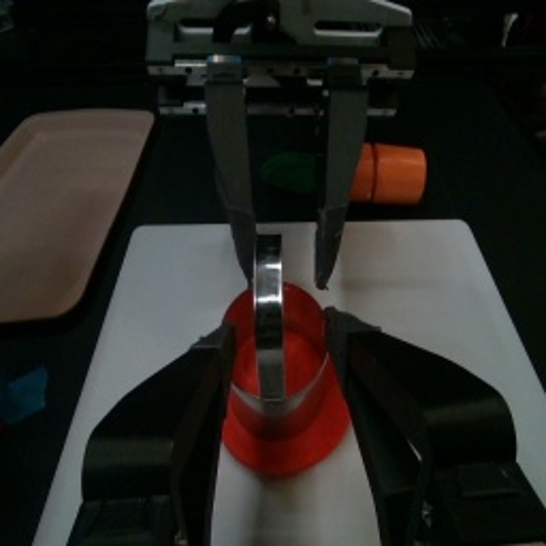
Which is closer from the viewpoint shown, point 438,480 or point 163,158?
point 438,480

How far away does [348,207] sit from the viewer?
27.0 cm

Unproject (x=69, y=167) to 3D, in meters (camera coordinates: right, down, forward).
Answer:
(-0.198, -0.077, 0.319)

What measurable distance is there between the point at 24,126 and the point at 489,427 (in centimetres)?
43.5

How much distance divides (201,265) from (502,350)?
0.644ft

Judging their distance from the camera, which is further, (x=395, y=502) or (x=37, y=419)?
(x=37, y=419)

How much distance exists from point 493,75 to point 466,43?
10.6 centimetres

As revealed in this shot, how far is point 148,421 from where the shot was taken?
0.08 m

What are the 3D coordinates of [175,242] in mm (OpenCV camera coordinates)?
(-75, -18, 257)

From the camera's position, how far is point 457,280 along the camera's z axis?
22.3cm

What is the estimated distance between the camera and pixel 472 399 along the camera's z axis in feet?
0.24

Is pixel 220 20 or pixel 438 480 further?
pixel 220 20

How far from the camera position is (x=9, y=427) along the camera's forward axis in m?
0.18

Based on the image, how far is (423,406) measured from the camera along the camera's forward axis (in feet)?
0.24

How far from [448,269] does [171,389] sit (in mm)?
205

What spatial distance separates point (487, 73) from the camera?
1.288ft

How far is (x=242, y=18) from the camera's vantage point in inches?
6.42

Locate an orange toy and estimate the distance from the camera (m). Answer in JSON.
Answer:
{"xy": [391, 173], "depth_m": 0.248}
